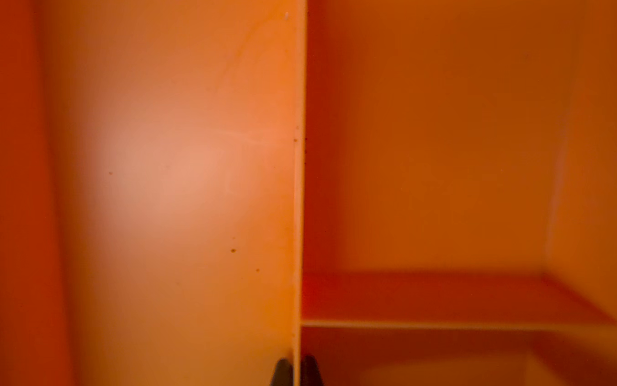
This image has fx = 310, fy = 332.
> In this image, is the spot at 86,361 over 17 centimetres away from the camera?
No.
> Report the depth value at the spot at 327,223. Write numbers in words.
Ten centimetres.
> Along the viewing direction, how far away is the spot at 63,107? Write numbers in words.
Eight centimetres.
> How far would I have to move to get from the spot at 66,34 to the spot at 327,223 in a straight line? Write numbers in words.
Nine centimetres.
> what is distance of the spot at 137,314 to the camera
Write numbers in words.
Ten centimetres.
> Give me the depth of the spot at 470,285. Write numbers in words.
Ten centimetres.
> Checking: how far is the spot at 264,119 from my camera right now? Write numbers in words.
Nine centimetres.
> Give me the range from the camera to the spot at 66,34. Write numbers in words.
Eight centimetres.
